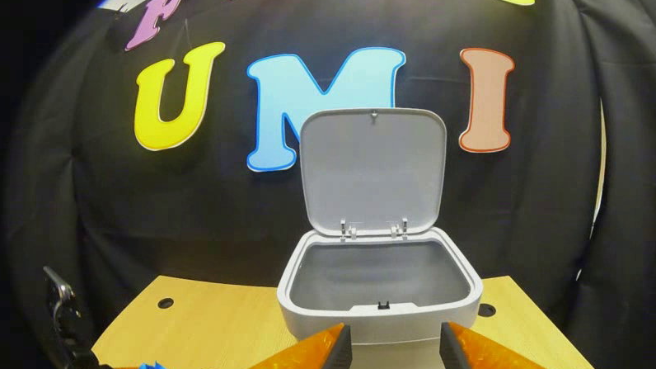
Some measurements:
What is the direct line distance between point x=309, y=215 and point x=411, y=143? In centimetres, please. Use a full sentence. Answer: A straight line from point x=309, y=215 to point x=411, y=143 would be 18 centimetres long.
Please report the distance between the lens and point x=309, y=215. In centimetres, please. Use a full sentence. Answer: Looking through the camera, point x=309, y=215 is about 36 centimetres away.
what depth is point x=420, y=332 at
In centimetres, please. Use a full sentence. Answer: The camera is separated from point x=420, y=332 by 19 centimetres.
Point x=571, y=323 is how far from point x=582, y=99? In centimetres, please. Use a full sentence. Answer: The distance from point x=582, y=99 to point x=571, y=323 is 75 centimetres.
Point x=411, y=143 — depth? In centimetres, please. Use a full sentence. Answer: Point x=411, y=143 sits 31 centimetres from the camera.
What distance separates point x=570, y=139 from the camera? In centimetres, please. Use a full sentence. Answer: In this image, the depth of point x=570, y=139 is roughly 45 centimetres.
